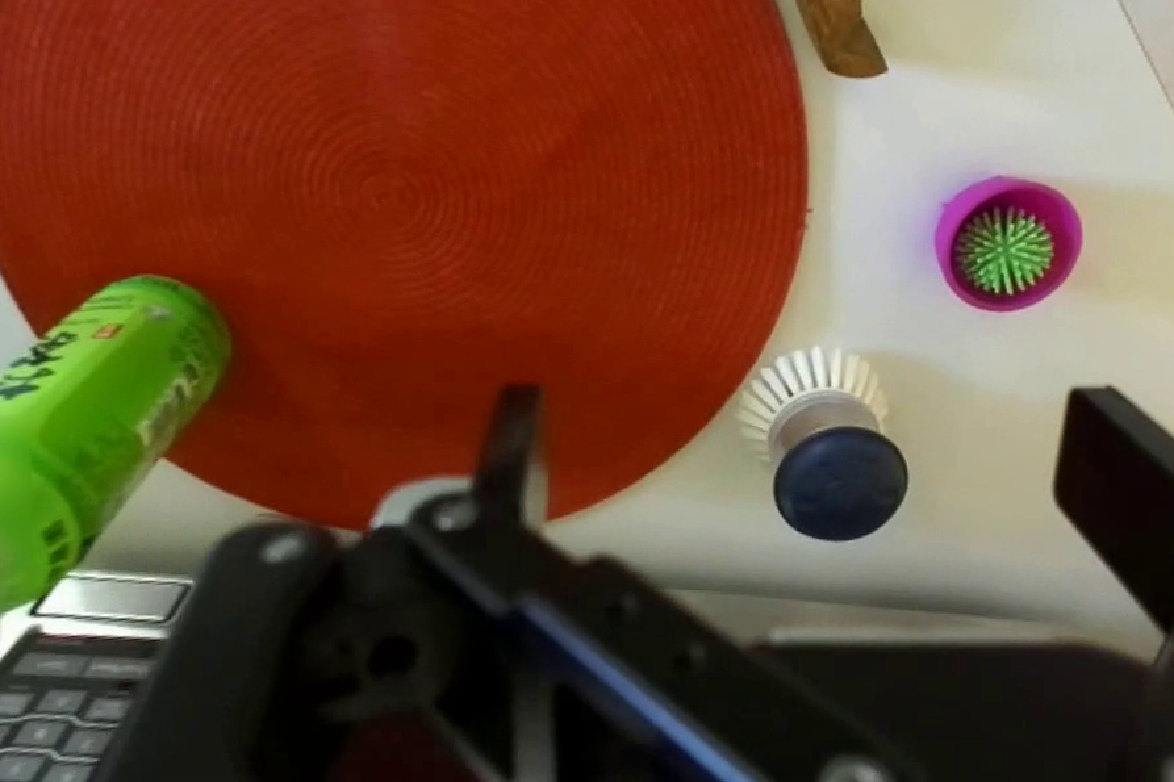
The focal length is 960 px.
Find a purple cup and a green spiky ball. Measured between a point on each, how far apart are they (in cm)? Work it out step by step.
Purple cup: at (999, 192), depth: about 43.2 cm
Green spiky ball: at (1006, 245), depth: about 42.8 cm
Difference across the image: about 2.4 cm
Depth difference = 43.2 - 42.8 = 0.4 cm
Straight-line distance = sqrt(difference across the image^2 + depth difference^2) = sqrt(2.4^2 + 0.4^2) = 2.4 cm
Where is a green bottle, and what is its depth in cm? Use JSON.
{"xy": [0, 494], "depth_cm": 31.0}
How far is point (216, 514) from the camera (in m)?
0.509
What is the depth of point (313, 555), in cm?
10.7
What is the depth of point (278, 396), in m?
0.478
